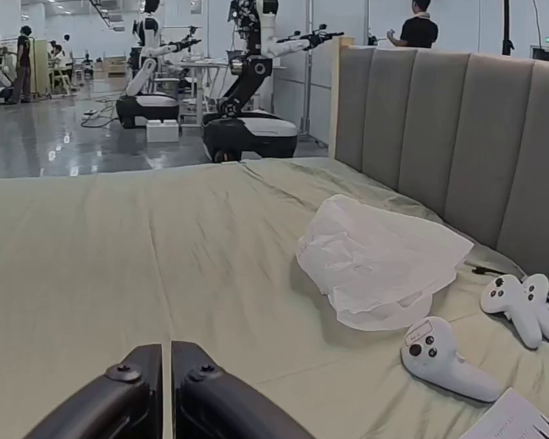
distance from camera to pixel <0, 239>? 21.4 in, roughly.
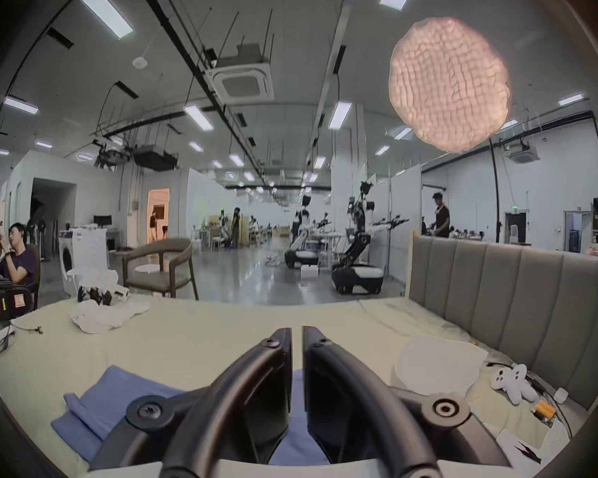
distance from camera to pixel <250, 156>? 296.2 in, roughly.
